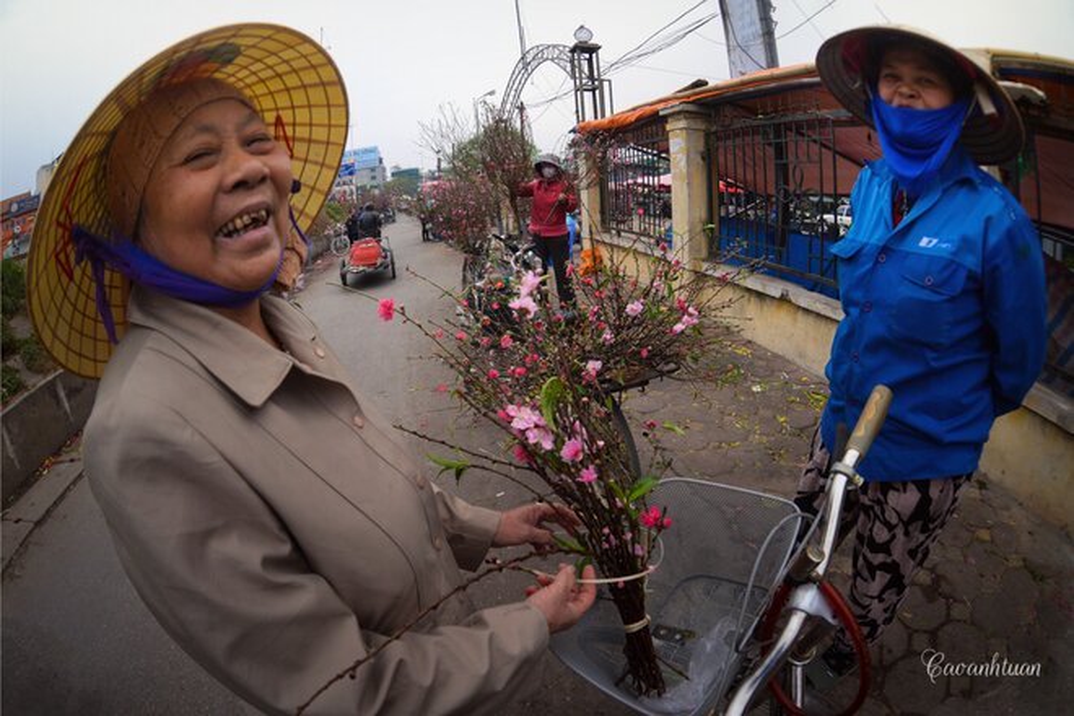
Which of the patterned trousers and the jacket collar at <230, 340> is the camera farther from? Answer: patterned trousers
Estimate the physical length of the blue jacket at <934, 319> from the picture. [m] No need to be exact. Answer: 0.6
